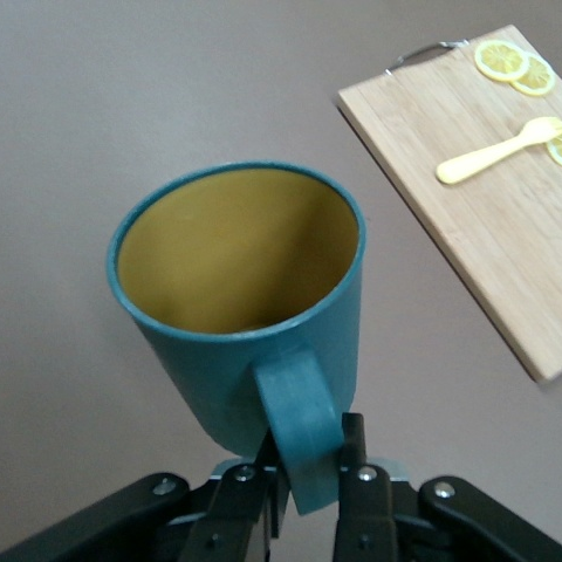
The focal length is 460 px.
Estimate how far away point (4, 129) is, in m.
0.40
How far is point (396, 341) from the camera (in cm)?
37.9
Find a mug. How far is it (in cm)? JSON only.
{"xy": [237, 264], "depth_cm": 18.9}
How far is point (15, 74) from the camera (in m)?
0.42
